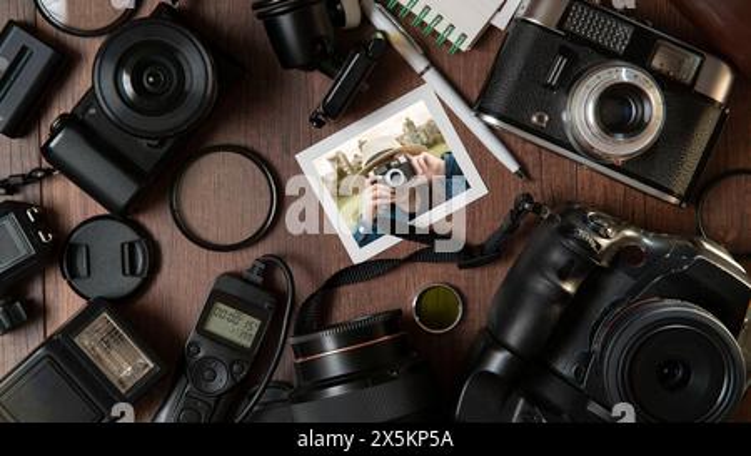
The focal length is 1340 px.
Input: Can you estimate how wide the remote timer actually is? Answer in a sentence.
Output: That'd be about 3.8 cm.
Input: will need to grip the lens barrel at pixel 673,363, how wide is it
Answer in a sentence.
Output: I'd estimate 7.6 cm.
Input: Please check if the printed photograph's width goes beyond 4.1 cm.
Output: Yes.
